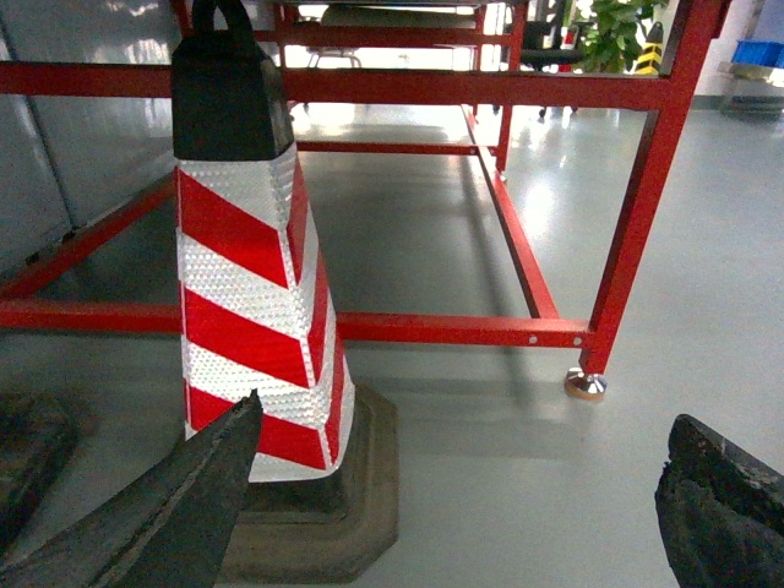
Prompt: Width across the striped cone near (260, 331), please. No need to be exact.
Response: 16 centimeters

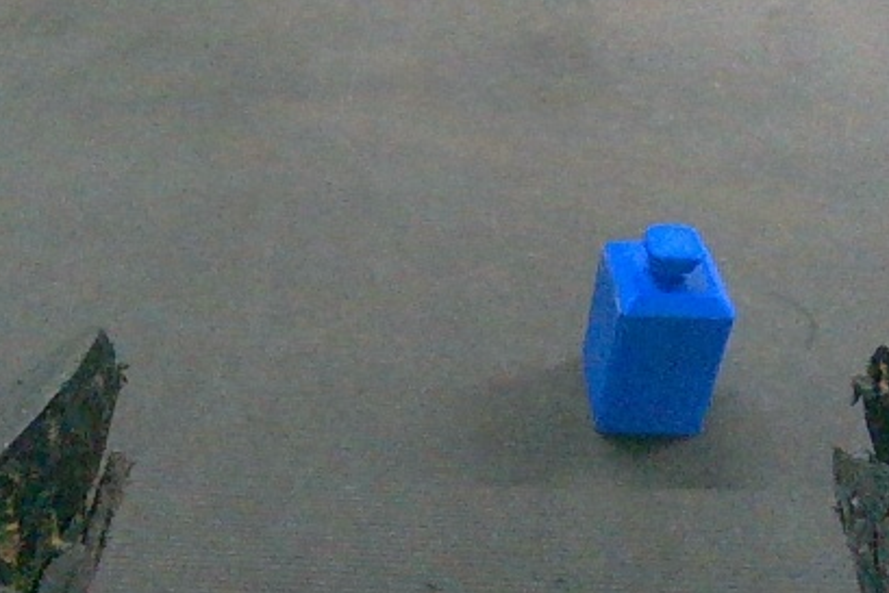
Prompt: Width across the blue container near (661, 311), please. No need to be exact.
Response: 5 centimeters

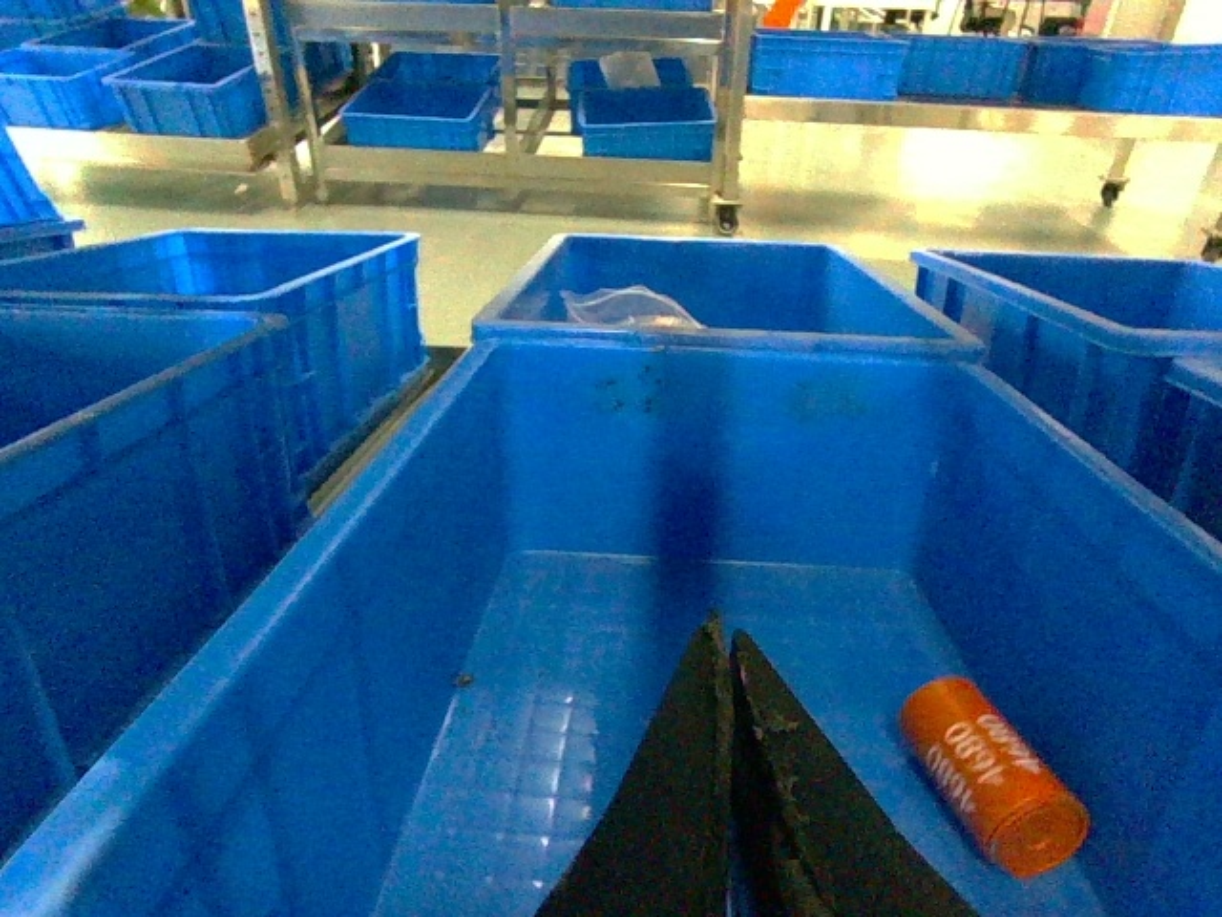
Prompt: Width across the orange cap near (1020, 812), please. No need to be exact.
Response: 4 centimeters

